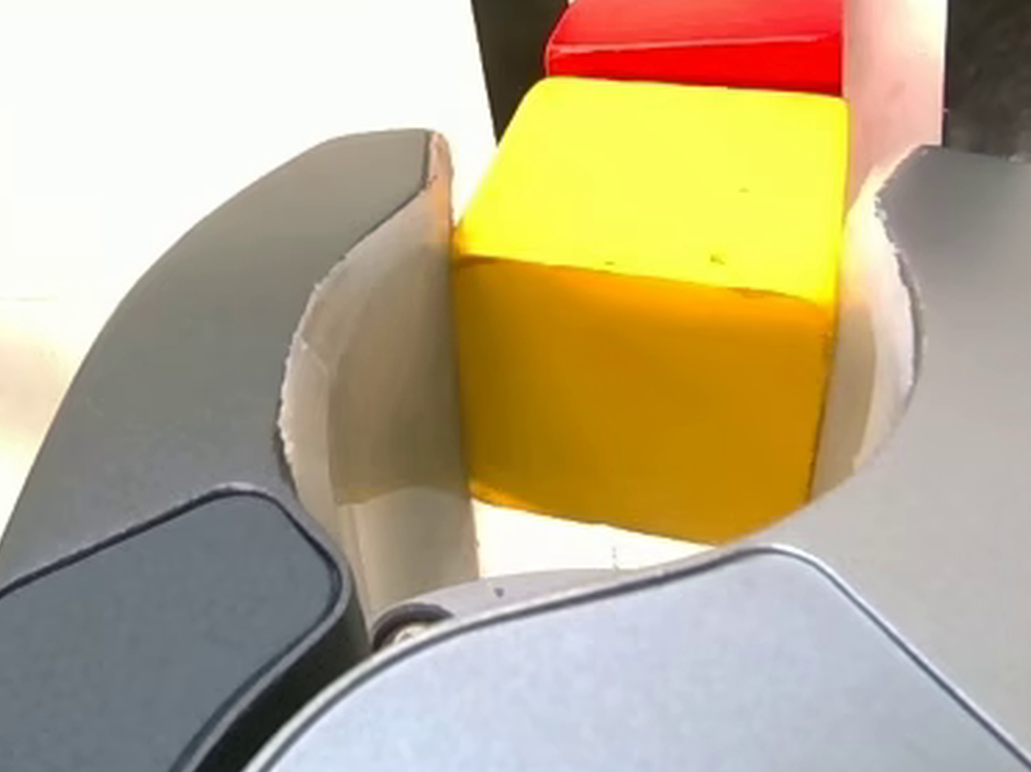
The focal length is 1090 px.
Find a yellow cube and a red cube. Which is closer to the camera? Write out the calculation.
Yellow cube: at (659, 299), depth ≈ 10.7 cm
Red cube: at (711, 20), depth ≈ 15.3 cm
Depths: 10.7 < 15.3
Closer: yellow cube
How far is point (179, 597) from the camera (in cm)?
6.8
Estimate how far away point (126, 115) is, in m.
0.235
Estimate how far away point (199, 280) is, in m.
0.095
